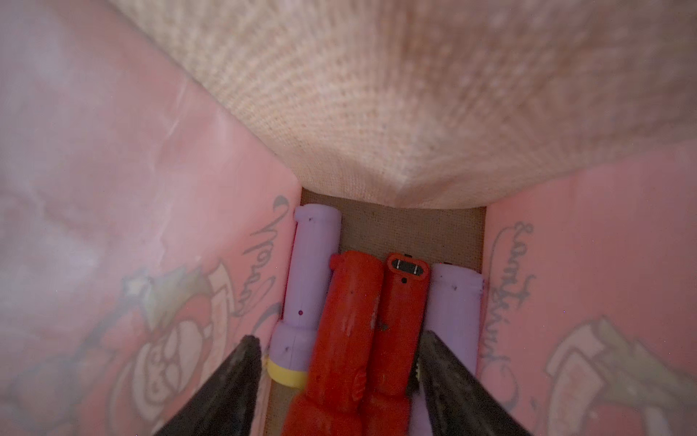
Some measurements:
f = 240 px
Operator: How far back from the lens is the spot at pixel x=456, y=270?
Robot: Roughly 173 millimeters
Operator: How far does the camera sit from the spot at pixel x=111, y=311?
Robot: Roughly 87 millimeters
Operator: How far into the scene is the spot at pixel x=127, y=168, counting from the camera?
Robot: Roughly 75 millimeters
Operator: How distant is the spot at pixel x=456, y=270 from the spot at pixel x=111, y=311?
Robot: Roughly 185 millimeters
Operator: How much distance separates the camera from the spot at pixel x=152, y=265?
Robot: Roughly 98 millimeters
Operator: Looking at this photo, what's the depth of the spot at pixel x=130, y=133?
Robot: Roughly 71 millimeters
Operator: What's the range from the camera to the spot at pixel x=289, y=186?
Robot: Roughly 180 millimeters
